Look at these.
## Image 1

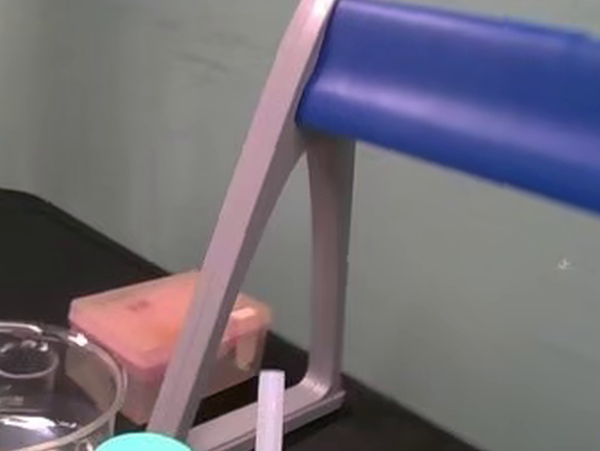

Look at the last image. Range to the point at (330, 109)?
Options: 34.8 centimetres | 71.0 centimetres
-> 34.8 centimetres
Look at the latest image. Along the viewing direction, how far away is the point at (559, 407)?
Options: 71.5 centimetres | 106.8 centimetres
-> 71.5 centimetres
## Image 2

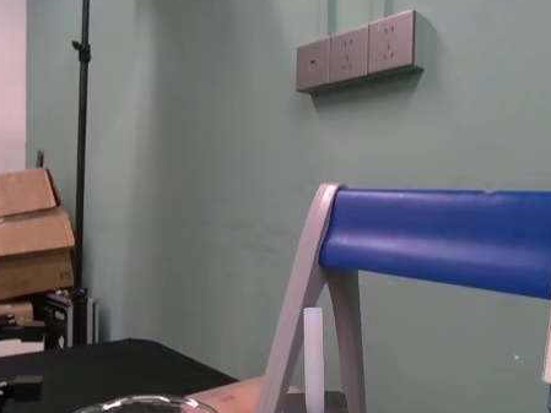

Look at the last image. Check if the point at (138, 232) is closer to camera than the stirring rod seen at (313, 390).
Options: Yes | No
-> No
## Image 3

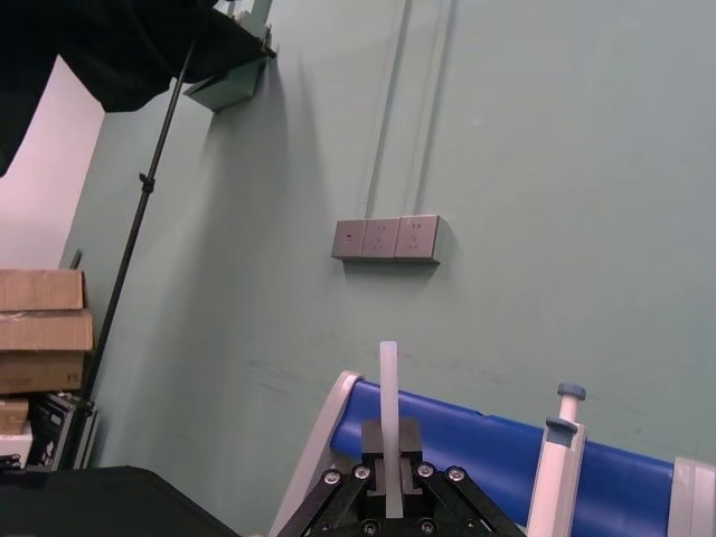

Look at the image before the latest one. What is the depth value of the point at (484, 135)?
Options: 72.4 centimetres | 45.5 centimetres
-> 72.4 centimetres
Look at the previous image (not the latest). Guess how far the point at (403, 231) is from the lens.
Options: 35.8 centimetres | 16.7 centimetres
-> 35.8 centimetres
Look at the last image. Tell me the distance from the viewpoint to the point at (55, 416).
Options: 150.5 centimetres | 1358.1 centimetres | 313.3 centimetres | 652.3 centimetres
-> 150.5 centimetres
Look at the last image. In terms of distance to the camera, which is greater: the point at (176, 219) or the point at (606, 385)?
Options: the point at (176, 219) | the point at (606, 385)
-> the point at (176, 219)
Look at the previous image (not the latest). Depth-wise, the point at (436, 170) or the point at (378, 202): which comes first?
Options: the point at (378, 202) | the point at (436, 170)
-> the point at (378, 202)
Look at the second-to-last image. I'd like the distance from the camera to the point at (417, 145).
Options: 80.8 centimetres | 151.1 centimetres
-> 80.8 centimetres
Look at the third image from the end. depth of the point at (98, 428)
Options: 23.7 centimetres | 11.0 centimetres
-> 23.7 centimetres
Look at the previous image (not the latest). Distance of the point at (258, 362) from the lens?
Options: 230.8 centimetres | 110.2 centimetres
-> 110.2 centimetres
